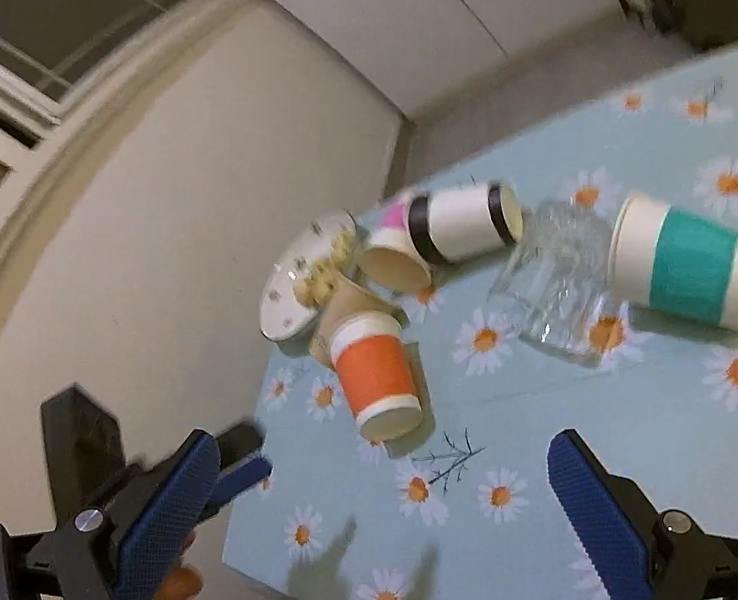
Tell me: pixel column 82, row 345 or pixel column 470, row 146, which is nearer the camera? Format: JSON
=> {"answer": "pixel column 82, row 345"}
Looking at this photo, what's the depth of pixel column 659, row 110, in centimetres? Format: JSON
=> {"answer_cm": 29.2}
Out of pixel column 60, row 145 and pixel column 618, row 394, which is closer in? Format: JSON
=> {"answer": "pixel column 618, row 394"}
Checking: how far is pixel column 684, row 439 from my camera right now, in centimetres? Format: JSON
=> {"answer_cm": 17.9}
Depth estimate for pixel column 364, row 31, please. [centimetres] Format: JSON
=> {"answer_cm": 131.5}
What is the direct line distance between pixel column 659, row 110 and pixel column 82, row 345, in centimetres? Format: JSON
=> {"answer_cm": 89.5}
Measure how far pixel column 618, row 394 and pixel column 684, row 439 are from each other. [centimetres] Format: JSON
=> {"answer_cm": 5.6}
